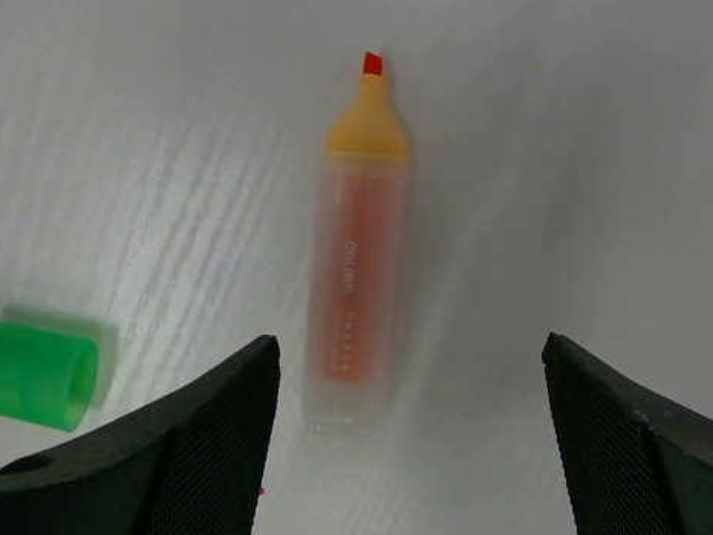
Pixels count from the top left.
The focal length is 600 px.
Q: To come at the bright green cap at (x=19, y=372) from its side facing away from the gripper, should you approach it from its right or left, in the camera's view?
A: Left.
Q: To look directly at the bright green cap at (x=19, y=372), should a person sharing the camera's viewpoint turn left or right?
A: Left.
